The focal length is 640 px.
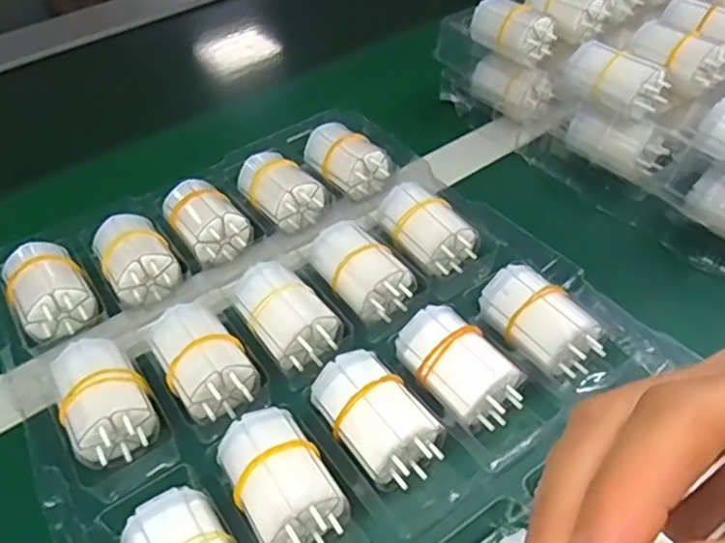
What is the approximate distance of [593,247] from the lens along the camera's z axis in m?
0.423

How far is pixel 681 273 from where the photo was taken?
0.387 meters

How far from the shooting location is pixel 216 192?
0.420 meters

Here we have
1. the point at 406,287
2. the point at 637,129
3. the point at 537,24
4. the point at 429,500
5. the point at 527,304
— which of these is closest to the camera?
the point at 429,500

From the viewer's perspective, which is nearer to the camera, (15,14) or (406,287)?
(406,287)

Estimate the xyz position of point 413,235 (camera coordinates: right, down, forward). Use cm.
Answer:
(3.0, -2.2, 38.1)

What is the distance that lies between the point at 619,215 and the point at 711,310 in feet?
0.267

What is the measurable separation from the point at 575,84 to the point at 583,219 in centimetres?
9.2

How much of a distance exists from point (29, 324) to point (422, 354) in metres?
0.222

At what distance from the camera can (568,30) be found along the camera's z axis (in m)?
0.477

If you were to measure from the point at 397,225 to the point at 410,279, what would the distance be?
0.140 feet

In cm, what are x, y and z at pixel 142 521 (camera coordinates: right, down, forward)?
(-9.0, 10.2, 26.0)

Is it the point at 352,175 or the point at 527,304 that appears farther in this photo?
the point at 352,175

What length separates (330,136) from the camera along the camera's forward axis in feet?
1.462

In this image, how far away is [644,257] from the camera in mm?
400

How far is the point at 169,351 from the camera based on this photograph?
1.096 feet

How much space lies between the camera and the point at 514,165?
460mm

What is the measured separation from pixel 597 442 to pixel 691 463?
0.072 feet

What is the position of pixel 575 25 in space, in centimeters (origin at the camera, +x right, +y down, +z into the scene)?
(15.8, -18.3, 47.4)

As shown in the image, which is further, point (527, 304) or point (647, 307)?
point (647, 307)

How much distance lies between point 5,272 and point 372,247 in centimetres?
22.3

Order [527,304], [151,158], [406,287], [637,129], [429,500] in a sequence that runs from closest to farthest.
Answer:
[429,500] → [527,304] → [406,287] → [637,129] → [151,158]

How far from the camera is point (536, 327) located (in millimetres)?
323
